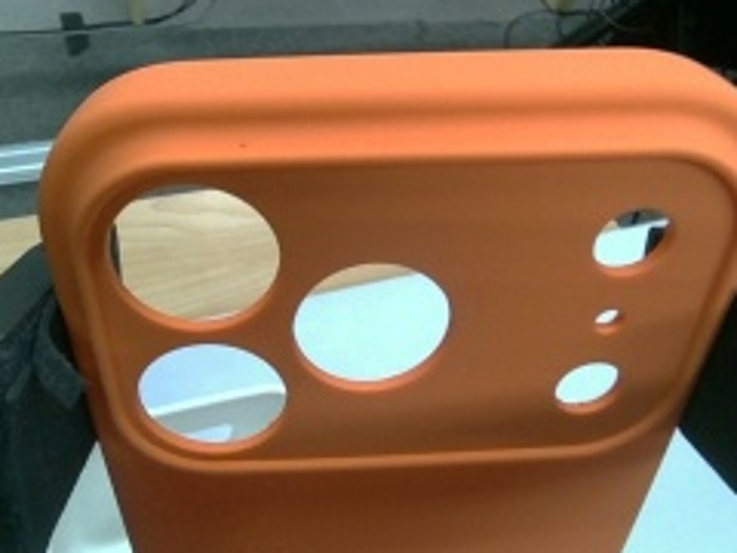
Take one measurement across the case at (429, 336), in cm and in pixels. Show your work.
Actual size ≈ 7.5 cm
Edges: (72, 336), (713, 336)
Size in the image = 713 − 72 = 641 px
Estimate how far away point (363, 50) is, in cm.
164.1
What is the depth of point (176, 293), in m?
0.387
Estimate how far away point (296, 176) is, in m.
0.065
